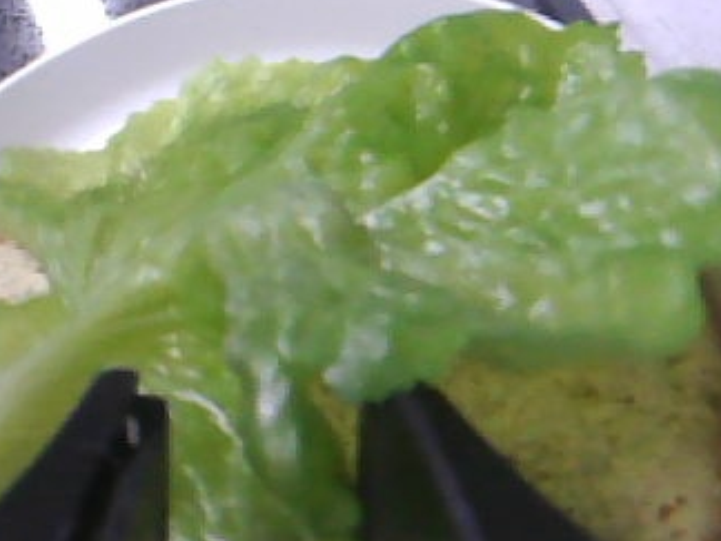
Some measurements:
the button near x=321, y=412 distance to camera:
not in this picture
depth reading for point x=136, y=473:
10 cm
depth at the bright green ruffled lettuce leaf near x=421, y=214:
13 cm
